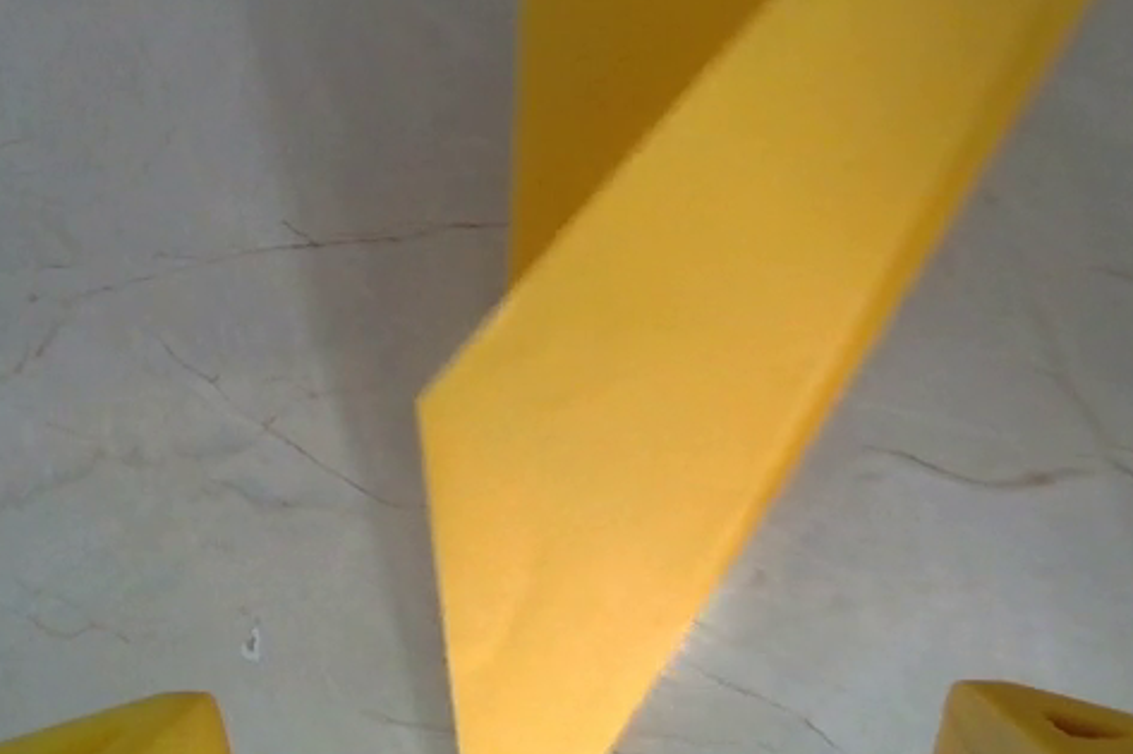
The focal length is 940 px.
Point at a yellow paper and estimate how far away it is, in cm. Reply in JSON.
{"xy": [619, 420], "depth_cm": 13.6}
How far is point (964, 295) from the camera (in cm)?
13.3
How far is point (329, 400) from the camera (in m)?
0.180
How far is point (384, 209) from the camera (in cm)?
16.4
